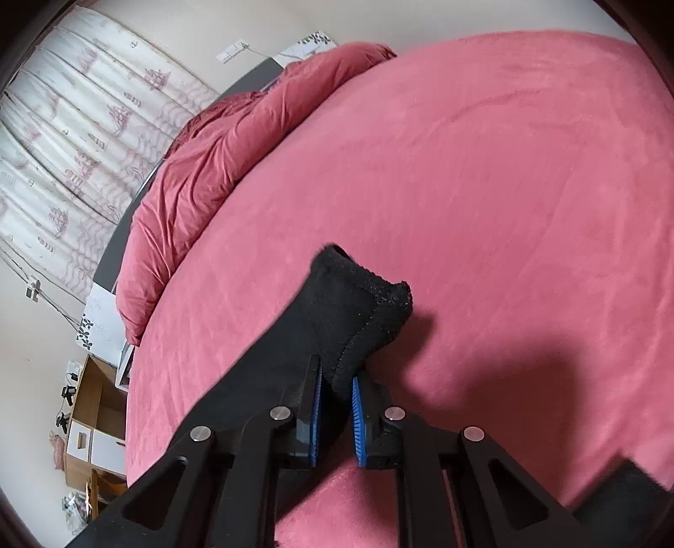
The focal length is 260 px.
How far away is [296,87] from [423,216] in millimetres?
876

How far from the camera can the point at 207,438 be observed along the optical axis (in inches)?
2.53

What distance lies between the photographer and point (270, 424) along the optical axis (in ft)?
0.24

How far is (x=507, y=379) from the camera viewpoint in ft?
0.33

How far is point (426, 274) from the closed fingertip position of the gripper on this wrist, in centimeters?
8.1

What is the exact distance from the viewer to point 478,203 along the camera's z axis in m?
0.15

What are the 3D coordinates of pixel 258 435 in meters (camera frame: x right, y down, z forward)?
(-0.023, 0.042, 0.067)

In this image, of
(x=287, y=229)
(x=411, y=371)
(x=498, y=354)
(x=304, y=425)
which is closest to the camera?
(x=304, y=425)

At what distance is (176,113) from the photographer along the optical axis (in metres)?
1.10

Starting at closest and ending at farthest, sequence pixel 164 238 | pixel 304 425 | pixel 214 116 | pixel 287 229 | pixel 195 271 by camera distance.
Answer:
1. pixel 304 425
2. pixel 287 229
3. pixel 195 271
4. pixel 164 238
5. pixel 214 116

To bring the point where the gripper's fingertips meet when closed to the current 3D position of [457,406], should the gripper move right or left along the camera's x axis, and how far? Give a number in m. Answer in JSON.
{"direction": "right", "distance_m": 0.060}

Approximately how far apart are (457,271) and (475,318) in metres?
0.03

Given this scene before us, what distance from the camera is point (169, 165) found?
2.666 feet

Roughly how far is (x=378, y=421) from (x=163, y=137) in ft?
5.95

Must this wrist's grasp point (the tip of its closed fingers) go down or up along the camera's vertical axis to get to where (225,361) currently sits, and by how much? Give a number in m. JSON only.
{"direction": "down", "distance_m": 0.038}

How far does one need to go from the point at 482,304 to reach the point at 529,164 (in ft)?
0.41

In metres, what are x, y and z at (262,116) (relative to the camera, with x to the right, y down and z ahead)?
(-0.247, -0.606, 0.712)

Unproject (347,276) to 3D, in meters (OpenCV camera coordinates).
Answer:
(0.008, -0.010, 0.147)

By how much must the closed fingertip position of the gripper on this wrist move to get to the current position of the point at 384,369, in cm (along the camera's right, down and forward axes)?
(2.8, 0.8, 1.7)

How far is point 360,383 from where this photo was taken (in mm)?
100

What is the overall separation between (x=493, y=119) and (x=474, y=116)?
0.092 feet

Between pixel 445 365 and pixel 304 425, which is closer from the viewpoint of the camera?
pixel 304 425

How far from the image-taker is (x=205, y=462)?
5.6 centimetres

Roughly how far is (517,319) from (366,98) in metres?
0.56

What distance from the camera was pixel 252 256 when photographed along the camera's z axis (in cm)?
35.0

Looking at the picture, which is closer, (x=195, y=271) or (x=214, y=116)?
(x=195, y=271)

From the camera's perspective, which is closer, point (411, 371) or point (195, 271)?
point (411, 371)
